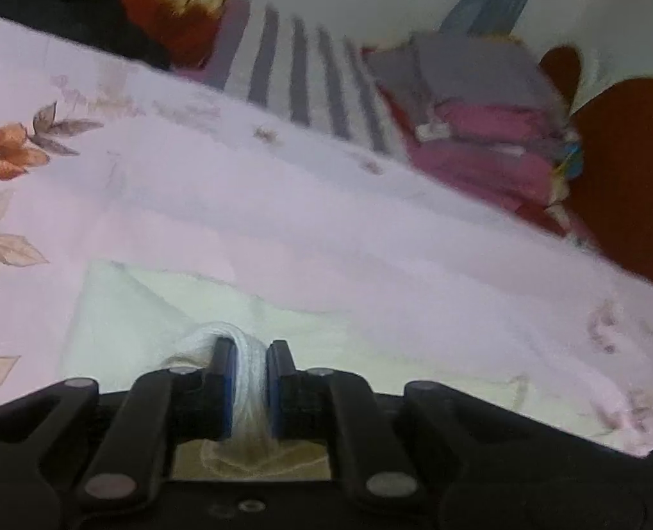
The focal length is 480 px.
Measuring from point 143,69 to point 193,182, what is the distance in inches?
5.79

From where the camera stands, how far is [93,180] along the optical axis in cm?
24.6

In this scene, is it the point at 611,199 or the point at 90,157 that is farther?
the point at 611,199

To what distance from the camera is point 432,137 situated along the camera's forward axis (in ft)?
4.01

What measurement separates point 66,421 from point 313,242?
0.24m

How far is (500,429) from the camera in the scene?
84 mm

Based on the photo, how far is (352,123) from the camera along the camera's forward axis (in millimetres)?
1120

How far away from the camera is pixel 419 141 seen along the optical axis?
1.22 metres

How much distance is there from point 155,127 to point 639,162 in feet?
4.61

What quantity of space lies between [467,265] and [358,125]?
0.82 metres

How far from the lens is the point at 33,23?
25.78 inches

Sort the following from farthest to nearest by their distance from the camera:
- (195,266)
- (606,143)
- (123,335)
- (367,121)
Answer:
(606,143)
(367,121)
(195,266)
(123,335)

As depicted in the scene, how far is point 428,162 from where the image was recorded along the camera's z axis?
46.44 inches

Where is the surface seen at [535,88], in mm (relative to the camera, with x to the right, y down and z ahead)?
(662, -524, 1298)

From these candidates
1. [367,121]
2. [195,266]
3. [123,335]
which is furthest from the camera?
[367,121]

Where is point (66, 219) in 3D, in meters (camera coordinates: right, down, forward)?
(-0.134, -0.023, 0.220)

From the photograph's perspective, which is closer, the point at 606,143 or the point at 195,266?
the point at 195,266

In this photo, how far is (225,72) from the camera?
1020 mm

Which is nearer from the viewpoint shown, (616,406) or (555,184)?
(616,406)

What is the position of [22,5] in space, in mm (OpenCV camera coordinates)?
(-551, -484, 654)

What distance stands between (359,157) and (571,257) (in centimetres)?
28.5

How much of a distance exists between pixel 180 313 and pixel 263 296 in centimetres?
5.1

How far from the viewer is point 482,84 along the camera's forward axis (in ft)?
4.22
